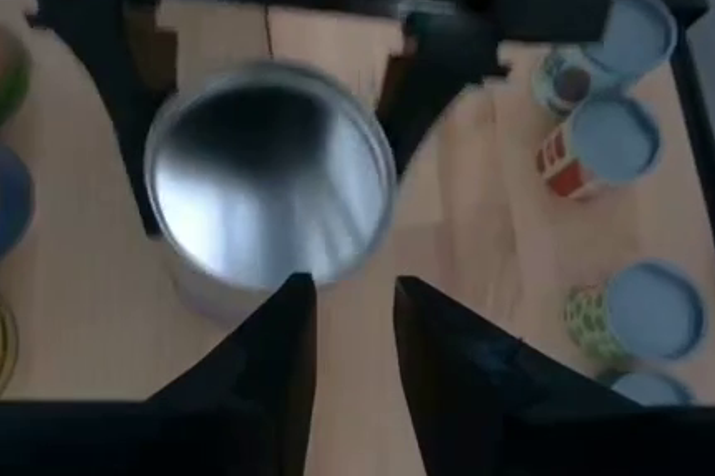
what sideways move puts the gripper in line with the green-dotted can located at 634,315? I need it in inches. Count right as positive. 7.5
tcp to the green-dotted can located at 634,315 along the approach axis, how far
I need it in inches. 7.8
